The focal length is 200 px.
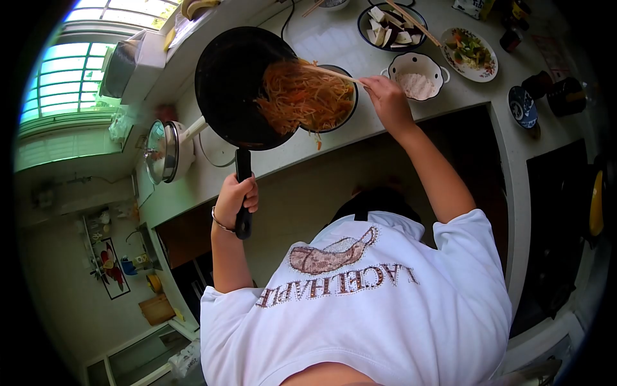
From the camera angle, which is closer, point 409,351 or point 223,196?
point 409,351

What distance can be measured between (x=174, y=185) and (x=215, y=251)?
0.88 metres

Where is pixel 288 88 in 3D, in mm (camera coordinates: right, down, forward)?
(-68, -253, 433)

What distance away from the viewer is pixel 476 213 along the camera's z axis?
0.24 m

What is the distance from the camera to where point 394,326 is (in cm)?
16.2

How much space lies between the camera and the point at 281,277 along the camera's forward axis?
0.988ft

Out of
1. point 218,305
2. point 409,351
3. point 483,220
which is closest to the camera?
point 409,351

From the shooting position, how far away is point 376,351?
143mm

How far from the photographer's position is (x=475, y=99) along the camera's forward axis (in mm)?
346

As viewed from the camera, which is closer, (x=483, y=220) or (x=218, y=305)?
(x=483, y=220)

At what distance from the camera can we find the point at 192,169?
0.81m

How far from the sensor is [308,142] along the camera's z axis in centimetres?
54.8

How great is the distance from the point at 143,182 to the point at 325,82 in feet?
5.70

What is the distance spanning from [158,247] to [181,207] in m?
0.89

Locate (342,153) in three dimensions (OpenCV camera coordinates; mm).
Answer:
(165, -249, 1242)

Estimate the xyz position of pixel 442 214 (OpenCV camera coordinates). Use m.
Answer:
(0.218, 0.037, 0.294)

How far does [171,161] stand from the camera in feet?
2.07

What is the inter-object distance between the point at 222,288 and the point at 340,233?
10.54 inches

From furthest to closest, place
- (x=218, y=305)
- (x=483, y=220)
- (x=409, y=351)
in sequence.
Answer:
(x=218, y=305) → (x=483, y=220) → (x=409, y=351)

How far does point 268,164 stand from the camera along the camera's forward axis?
0.61m

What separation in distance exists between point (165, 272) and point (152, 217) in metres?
0.54

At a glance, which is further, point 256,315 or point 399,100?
point 399,100

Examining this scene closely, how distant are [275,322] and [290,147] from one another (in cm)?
47.0
